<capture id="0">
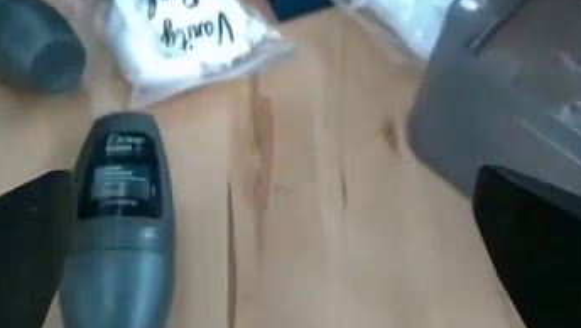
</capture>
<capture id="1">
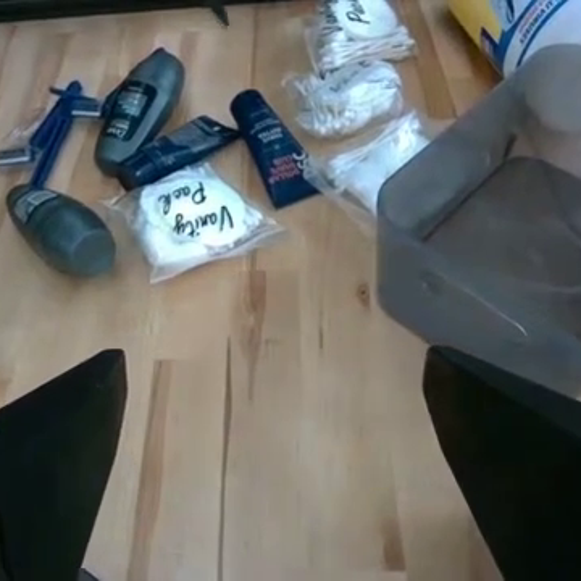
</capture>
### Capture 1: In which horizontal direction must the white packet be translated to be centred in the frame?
Right.

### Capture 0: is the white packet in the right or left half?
Left.

